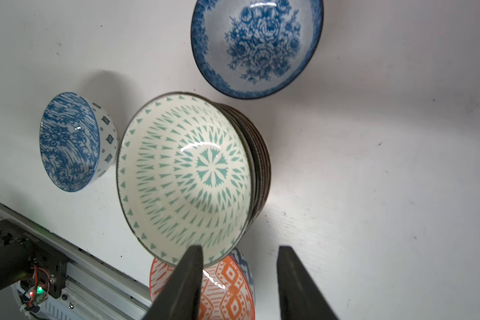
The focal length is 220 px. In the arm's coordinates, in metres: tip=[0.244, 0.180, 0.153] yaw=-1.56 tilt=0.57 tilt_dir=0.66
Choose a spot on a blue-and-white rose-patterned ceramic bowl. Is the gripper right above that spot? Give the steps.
Blue-and-white rose-patterned ceramic bowl: at (258, 10)
Where the gripper would land: (287, 181)
Gap right in the image ≈ -0.028 m
Gap up in the image ≈ 0.163 m
Image right, in the arm's axes = (cos(yaw), sin(yaw)) = (cos(-1.56), sin(-1.56)) = (0.011, -1.000)
Image up, in the arm's axes = (-sin(yaw), cos(yaw)) = (1.000, 0.011)
Move = gap right · image right + gap up · image up = -0.028 · (0.011, -1.000) + 0.163 · (1.000, 0.011) = (0.163, 0.030) m
Goal = tip + move = (0.244, 0.180) + (0.163, 0.030) = (0.407, 0.210) m
Length of the move = √(0.163² + 0.030²) = 0.166 m
Lined up (within 0.02 m)? 0.166 ≥ 0.02, so no
